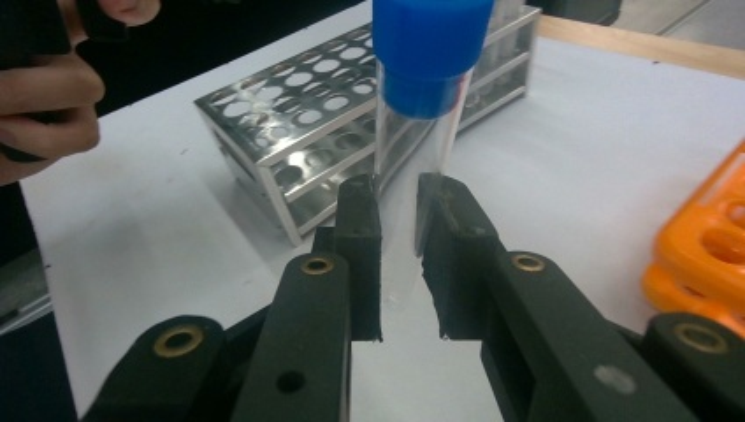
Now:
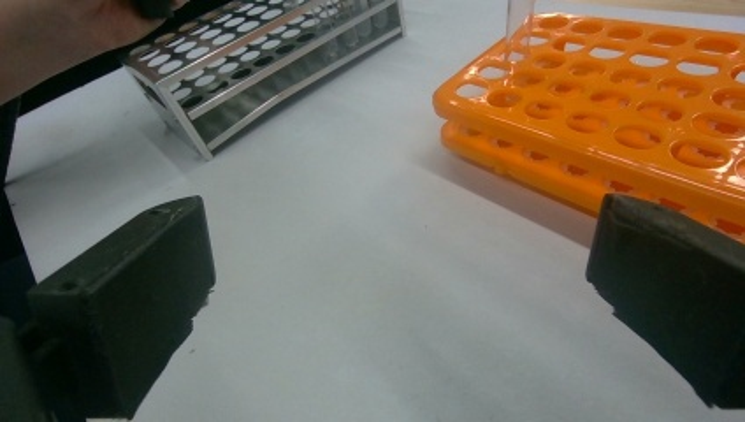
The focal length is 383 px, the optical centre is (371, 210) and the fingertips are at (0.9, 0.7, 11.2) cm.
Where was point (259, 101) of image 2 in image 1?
[356, 175]
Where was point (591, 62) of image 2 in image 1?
out of view
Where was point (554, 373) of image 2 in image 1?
out of view
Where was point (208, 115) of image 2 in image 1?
[305, 195]
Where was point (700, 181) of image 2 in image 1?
out of view
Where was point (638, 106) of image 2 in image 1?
out of view
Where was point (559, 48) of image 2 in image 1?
out of view
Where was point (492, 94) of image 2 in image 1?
out of view
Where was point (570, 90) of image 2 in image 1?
out of view
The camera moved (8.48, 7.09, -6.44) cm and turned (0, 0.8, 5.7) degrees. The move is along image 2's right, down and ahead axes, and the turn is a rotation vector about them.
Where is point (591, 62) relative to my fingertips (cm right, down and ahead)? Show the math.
In image 1: out of view, so can't triangulate
Depth by eye ≈ 21.5 cm
Right of the camera = (x - centre x) * depth / focal length = (591 - 371) * 21.5 / 383 = 12.3 cm
Down from the camera = (y - centre y) * depth / focal length = (62 - 210) * 21.5 / 383 = -8.3 cm
Offset = (right, down, depth) - fingertips = (12.3, -8.3, 21.5) - (0.9, 0.7, 11.2) = (11.4, -9.0, 10.3) cm
Between the fingers? no
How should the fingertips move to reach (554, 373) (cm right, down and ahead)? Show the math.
In image 1: out of view, so can't triangulate
Depth by eye ≈ 15.5 cm
Right of the camera = (x - centre x) * depth / focal length = (554 - 371) * 15.5 / 383 = 7.4 cm
Down from the camera = (y - centre y) * depth / focal length = (373 - 210) * 15.5 / 383 = 6.6 cm
Offset = (right, down, depth) - fingertips = (7.4, 6.6, 15.5) - (0.9, 0.7, 11.2) = (6.5, 5.9, 4.3) cm
Between the fingers? no
